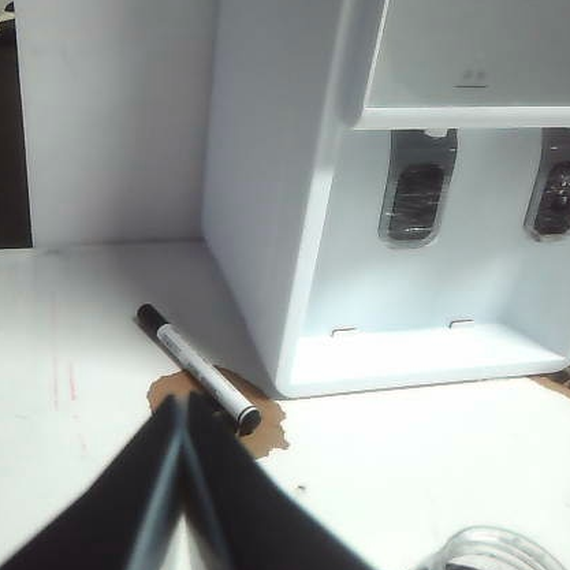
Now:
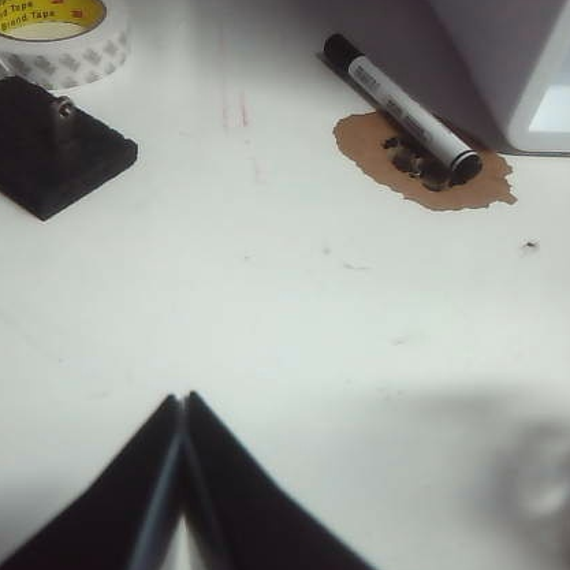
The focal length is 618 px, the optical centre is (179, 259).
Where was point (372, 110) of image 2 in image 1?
[178, 369]
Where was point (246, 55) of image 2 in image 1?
[74, 326]
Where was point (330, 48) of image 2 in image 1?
[142, 314]
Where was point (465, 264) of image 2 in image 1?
hidden
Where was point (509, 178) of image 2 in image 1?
[283, 424]
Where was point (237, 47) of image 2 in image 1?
[66, 318]
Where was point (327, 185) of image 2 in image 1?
hidden
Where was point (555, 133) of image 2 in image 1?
[312, 382]
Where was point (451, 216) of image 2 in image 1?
hidden
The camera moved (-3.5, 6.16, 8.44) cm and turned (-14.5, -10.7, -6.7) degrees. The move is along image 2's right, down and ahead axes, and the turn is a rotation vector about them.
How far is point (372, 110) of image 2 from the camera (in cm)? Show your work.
Same point in image 1: (178, 369)
Lens distortion: small
Without the rotation = (178, 369) rotated by (14.5, 10.7, 6.7) degrees = (291, 218)
Shift in y = 218 − 110 = 108 px
Pixels from centre = 218 − 259 = -41 px
Depth = (focal length × move down − pixels from centre × move ahead) ÷ shift = (618 × 6.16 − (-41) × 8.44) ÷ 108 = (3806.88 − (-346.04)) ÷ 108 = 4152.92 ÷ 108 = 38.5 cm
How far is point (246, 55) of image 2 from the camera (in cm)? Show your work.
Same point in image 1: (74, 326)
Lens distortion: small
Without the rotation = (74, 326) rotated by (14.5, 10.7, 6.7) degrees = (193, 163)
Shift in y = 163 − 55 = 108 px
Pixels from centre = 163 − 259 = -96 px
Depth = (focal length × move down − pixels from centre × move ahead) ÷ shift = (618 × 6.16 − (-96) × 8.44) ÷ 108 = (3806.88 − (-810.24)) ÷ 108 = 4617.12 ÷ 108 = 42.8 cm
